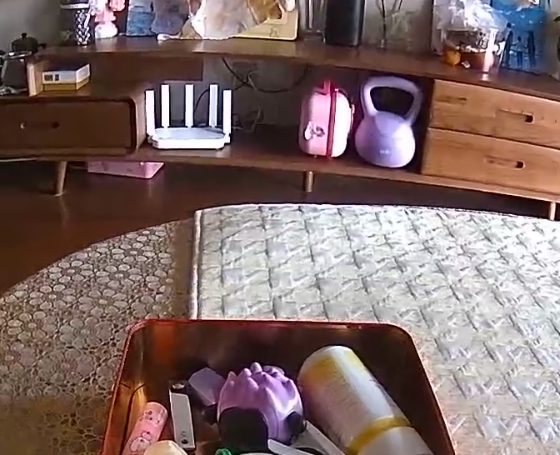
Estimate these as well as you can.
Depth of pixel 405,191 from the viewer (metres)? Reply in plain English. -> The depth at pixel 405,191 is 1.95 meters.
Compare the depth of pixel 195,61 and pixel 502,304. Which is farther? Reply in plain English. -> Looking at pixel 195,61 and pixel 502,304, the one further back is pixel 195,61.
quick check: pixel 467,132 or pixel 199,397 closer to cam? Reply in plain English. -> Weighing pixel 467,132 against pixel 199,397 for camera distance, the nearer is pixel 199,397.
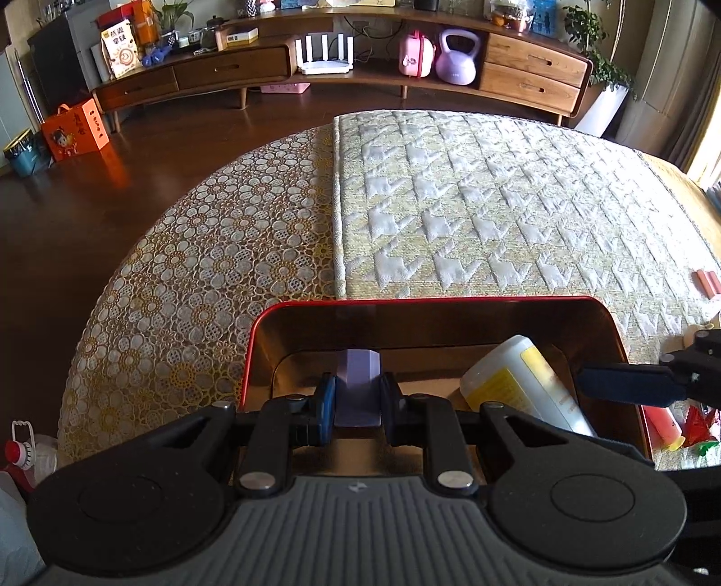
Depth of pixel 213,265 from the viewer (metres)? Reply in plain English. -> The depth at pixel 213,265 is 0.24 meters.
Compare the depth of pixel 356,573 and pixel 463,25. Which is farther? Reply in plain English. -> Looking at pixel 356,573 and pixel 463,25, the one further back is pixel 463,25.
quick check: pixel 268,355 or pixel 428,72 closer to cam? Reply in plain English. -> Weighing pixel 268,355 against pixel 428,72 for camera distance, the nearer is pixel 268,355.
